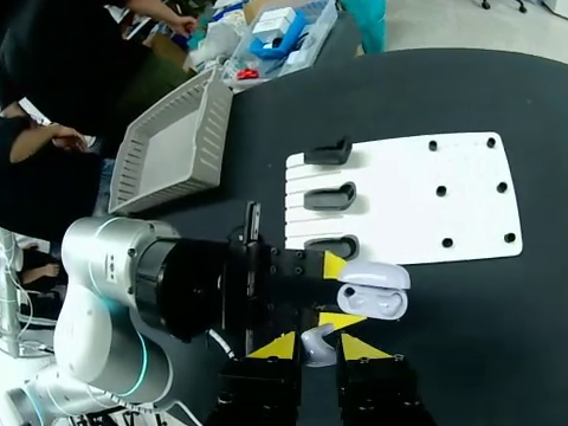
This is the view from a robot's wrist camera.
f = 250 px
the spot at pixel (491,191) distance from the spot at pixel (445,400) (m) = 0.264
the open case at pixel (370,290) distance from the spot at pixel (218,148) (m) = 0.364
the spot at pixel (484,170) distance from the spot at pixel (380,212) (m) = 0.144
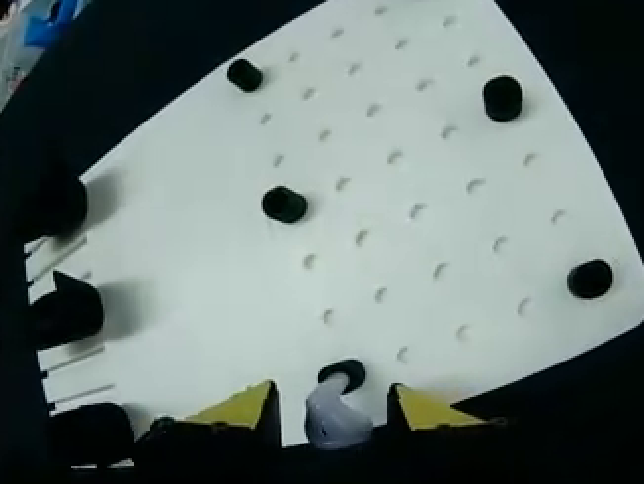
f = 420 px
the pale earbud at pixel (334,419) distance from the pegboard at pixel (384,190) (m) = 0.074
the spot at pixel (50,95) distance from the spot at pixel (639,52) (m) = 0.372
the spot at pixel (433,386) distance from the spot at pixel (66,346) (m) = 0.195
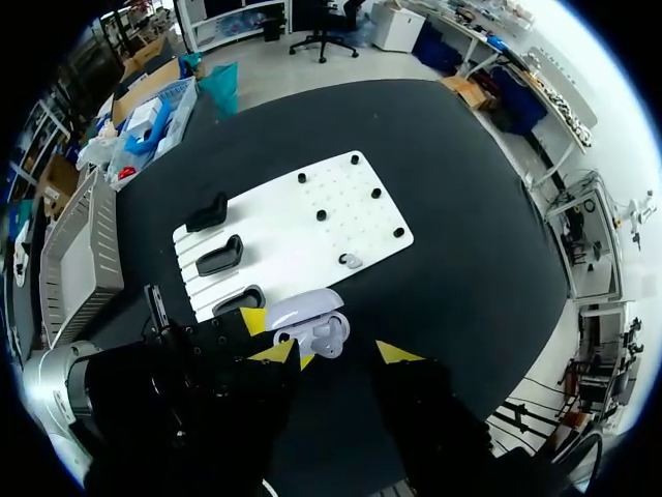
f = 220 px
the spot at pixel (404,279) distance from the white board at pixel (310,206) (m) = 0.153
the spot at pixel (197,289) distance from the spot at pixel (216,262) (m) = 0.057
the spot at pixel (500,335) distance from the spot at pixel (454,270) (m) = 0.152
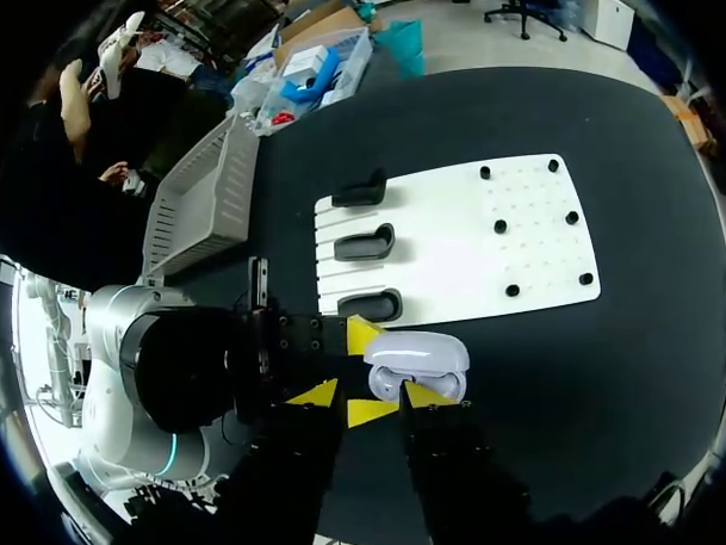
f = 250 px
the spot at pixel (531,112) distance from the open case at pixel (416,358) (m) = 0.324
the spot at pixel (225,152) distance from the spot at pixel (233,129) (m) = 0.059
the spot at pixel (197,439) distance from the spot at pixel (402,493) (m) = 0.262
